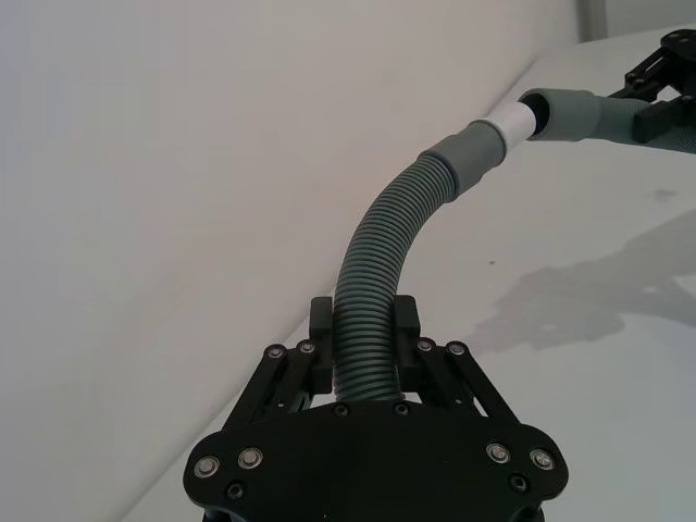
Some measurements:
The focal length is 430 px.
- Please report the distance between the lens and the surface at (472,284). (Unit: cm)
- 44.1 centimetres
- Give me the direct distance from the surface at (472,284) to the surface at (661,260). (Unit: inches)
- 6.6 inches
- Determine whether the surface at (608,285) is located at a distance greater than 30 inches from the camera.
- no
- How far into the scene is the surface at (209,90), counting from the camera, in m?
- 0.354 metres
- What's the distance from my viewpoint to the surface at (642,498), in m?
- 0.257 metres
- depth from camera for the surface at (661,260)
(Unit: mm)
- 384 millimetres
